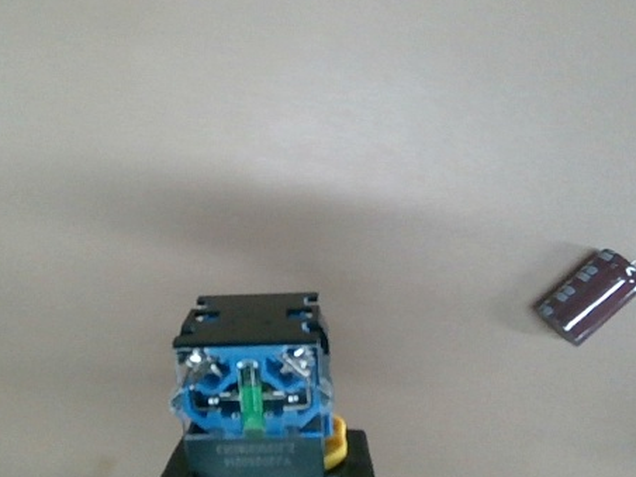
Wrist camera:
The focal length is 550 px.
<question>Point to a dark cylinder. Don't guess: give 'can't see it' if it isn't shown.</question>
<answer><587, 294></answer>
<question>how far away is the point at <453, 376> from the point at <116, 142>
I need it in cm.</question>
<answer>24.1 centimetres</answer>
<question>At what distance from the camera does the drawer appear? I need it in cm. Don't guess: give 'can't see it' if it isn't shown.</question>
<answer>can't see it</answer>
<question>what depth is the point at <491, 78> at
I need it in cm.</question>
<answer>30.5 centimetres</answer>
